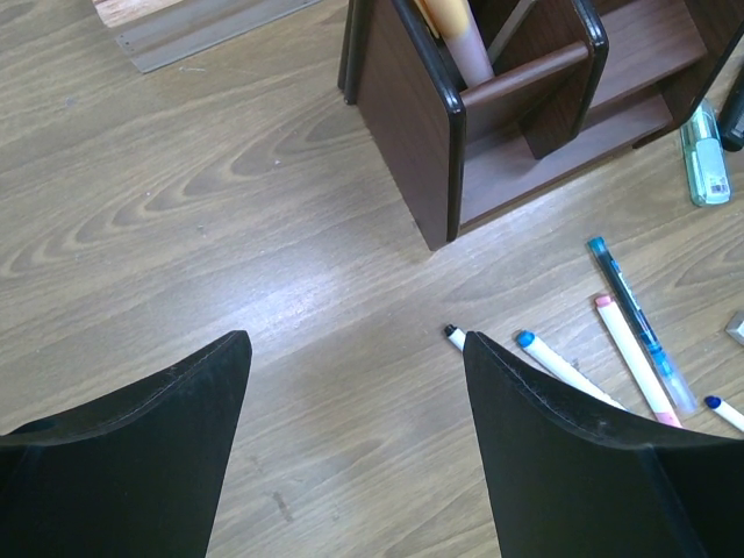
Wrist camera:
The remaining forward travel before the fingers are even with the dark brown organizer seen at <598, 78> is 13.6 centimeters.
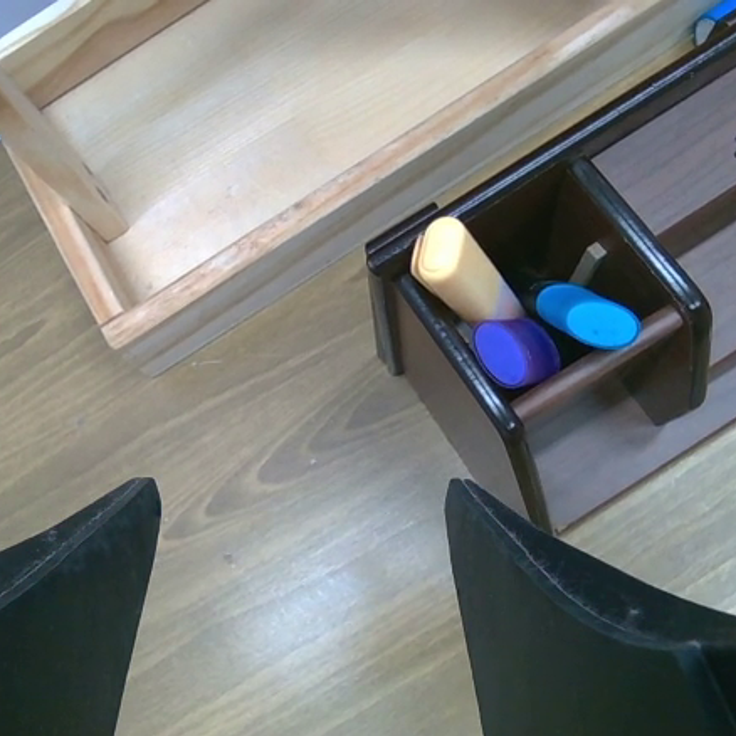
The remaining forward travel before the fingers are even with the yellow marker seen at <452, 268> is 9.1 centimeters.
